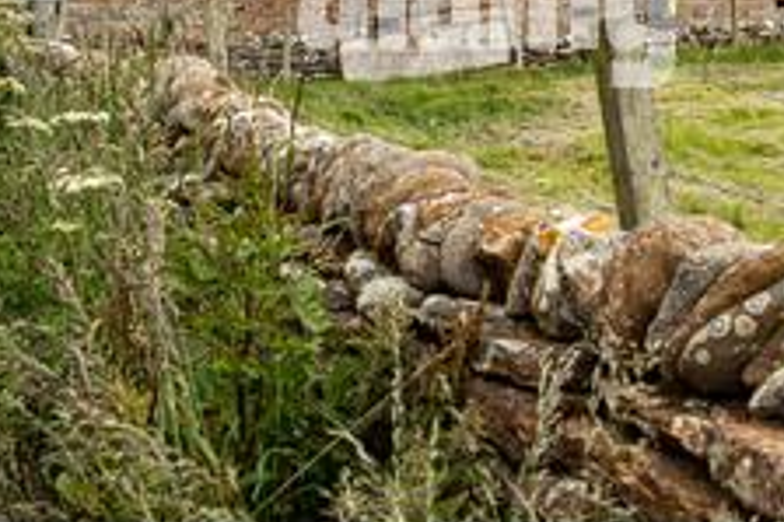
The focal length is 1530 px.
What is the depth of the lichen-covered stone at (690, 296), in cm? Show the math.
Endpoints: (757, 243), (648, 359)
Actual span ≈ 36.0 cm
Apparent span = √((757 − 648)² + (359 − 243)²) = 159 px
Distance = focal length × actual span ÷ apparent span = 1530 × 36.0 ÷ 159 = 346.4 cm
